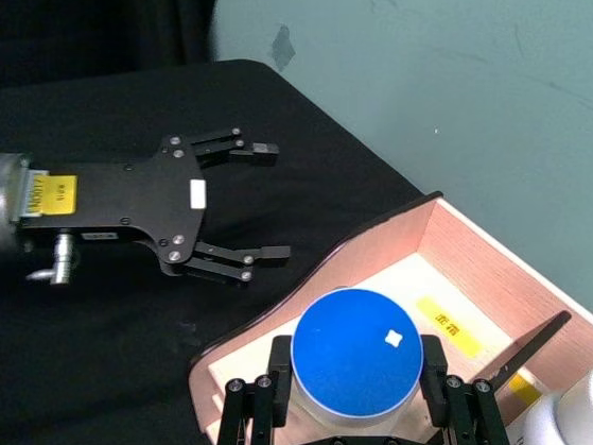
What depth would a depth sensor at the camera report for the lid (cm)? About 14.7 cm.
What gripper opening do I need for the lid (cm)? About 4.6 cm.
